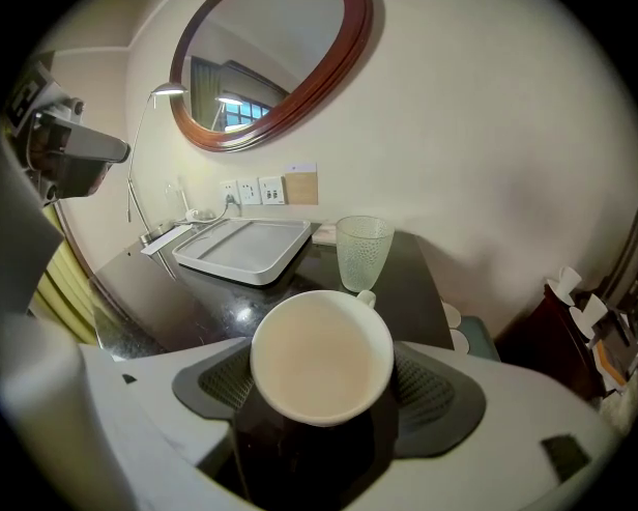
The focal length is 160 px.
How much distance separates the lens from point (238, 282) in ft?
0.849

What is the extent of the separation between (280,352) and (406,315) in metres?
0.174

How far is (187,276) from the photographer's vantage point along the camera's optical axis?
0.277m

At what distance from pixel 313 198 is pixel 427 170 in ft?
1.041

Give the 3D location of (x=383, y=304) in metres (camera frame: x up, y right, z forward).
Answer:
(-0.070, 0.093, 0.209)

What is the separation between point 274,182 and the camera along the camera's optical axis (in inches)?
17.91

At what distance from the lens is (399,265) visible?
280 mm

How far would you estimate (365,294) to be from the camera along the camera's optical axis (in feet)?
0.402

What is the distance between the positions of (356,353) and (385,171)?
1.333ft

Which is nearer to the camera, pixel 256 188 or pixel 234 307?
pixel 234 307

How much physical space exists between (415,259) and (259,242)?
13.90 inches

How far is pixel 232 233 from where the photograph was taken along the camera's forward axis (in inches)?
15.57

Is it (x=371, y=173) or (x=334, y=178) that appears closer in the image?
(x=371, y=173)

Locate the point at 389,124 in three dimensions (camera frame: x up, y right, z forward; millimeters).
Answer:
(312, 166, 291)

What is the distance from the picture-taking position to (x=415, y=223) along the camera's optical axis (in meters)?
0.390

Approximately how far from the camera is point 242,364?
0.271 ft

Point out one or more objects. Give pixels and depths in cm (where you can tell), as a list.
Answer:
- dark glossy worktop (196, 294): 23.4 cm
- dimpled glass tumbler (361, 252)
- cup (320, 358): 10.1 cm

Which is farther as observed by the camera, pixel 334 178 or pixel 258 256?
pixel 334 178
